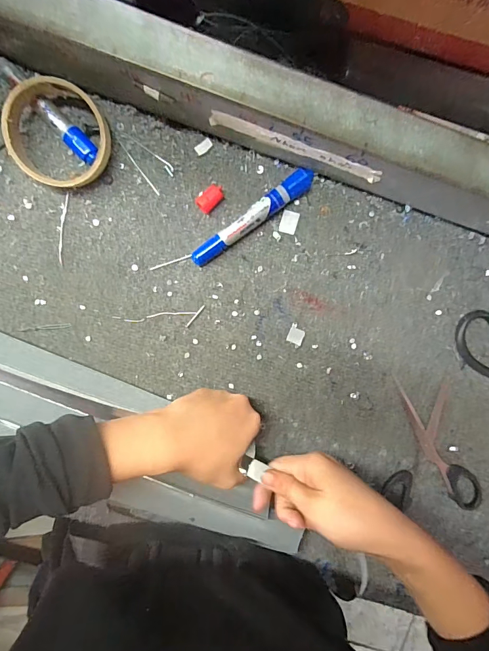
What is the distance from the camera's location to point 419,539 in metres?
0.279

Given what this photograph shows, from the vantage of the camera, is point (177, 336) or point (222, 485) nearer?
point (222, 485)

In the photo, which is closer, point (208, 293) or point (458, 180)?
point (458, 180)

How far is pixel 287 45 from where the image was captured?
0.345m

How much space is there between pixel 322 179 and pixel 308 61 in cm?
10.3

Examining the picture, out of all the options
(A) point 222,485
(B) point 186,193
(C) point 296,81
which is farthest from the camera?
(B) point 186,193

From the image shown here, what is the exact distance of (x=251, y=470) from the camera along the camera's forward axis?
1.122 feet

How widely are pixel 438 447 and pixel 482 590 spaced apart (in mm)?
150

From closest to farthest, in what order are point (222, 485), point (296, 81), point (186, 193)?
point (296, 81) → point (222, 485) → point (186, 193)

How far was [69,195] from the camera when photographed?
14.21 inches

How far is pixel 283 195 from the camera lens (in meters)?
0.360

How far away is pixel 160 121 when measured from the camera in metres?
0.359

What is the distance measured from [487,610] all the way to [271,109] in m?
0.401

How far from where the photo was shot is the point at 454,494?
408 mm

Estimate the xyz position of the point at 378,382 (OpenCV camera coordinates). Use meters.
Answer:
(0.143, 0.061, 0.400)

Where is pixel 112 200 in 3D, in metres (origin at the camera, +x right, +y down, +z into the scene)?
(-0.129, -0.122, 0.365)

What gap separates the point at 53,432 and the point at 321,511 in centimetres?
21.1

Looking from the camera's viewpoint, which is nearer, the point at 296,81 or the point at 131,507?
the point at 296,81

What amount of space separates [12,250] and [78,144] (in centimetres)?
12.1

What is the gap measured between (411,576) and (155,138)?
0.430 m

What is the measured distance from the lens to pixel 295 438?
398 mm

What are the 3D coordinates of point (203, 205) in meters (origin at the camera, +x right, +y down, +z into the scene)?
(-0.040, -0.116, 0.361)

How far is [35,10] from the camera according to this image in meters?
0.274
